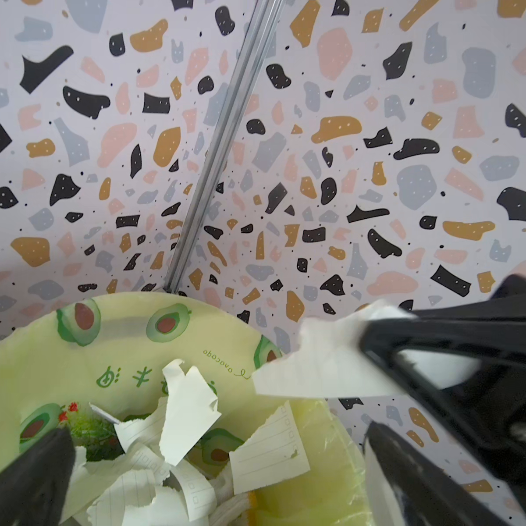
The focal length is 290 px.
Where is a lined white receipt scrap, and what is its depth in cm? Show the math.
Location: (270, 459)
Endpoints: (230, 458), (299, 436)
Size in pixels = √((299 − 230)² + (458 − 436)²) = 72 px
Actual size ≈ 6.5 cm
Distance = focal length × actual size / size in pixels = 290 × 6.5 / 72 = 26.2 cm
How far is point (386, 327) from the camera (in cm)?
11.6
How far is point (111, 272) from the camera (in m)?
0.579
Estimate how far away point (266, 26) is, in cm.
46.6
